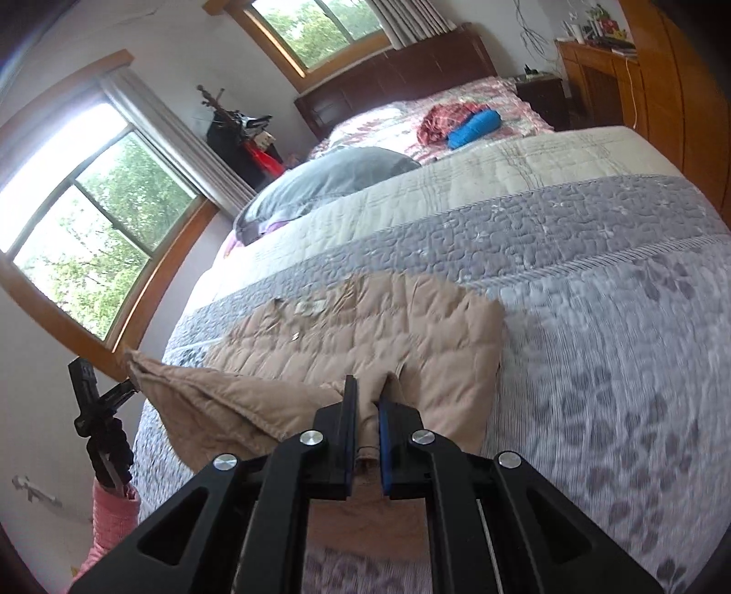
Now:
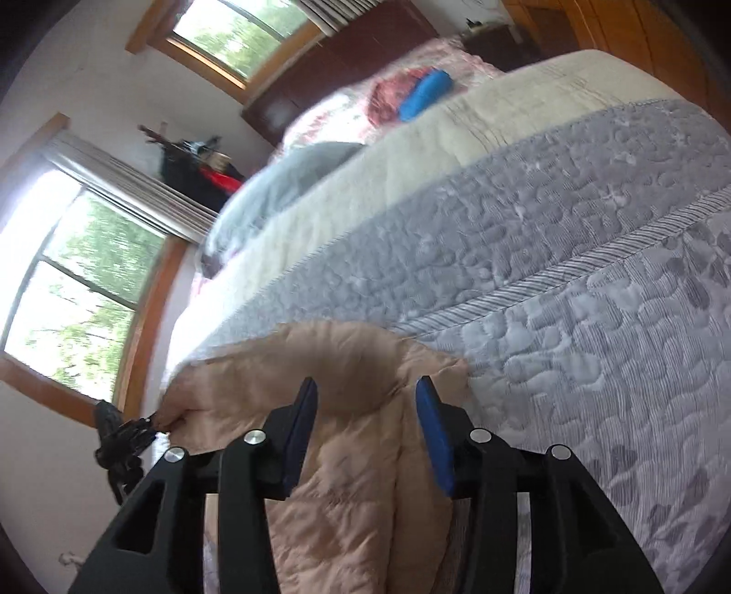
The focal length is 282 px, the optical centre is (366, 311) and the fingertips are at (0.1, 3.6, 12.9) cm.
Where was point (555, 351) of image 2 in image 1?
[559, 308]
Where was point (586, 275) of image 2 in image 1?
[581, 270]
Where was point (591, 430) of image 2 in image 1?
[580, 355]
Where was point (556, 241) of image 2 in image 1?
[565, 249]
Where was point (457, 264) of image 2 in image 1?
[501, 252]
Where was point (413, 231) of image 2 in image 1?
[471, 228]
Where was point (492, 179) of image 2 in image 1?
[530, 206]
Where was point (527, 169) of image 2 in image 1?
[554, 205]
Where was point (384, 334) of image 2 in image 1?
[451, 284]
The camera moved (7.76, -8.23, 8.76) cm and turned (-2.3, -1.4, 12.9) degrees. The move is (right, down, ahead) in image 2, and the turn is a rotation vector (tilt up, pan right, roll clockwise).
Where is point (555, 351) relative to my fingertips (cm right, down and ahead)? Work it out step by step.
Match in image 1: (559, 308)
Lens distortion: too large to triangulate
Depth by eye ≈ 14.5 cm
Right of the camera ≈ 11.8 cm
Down from the camera ≈ 2.5 cm
Offset = (right, down, depth) − fingertips = (11.8, 2.5, 14.5) − (0.1, 3.6, 12.9) = (11.7, -1.1, 1.6) cm
Between the fingers? no
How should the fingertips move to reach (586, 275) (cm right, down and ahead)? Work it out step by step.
Match in image 1: (581, 270)
Lens distortion: too large to triangulate
Depth by eye ≈ 14.4 cm
Right of the camera ≈ 14.7 cm
Down from the camera ≈ -2.4 cm
Offset = (right, down, depth) − fingertips = (14.7, -2.4, 14.4) − (0.1, 3.6, 12.9) = (14.6, -6.0, 1.5) cm
Between the fingers? no
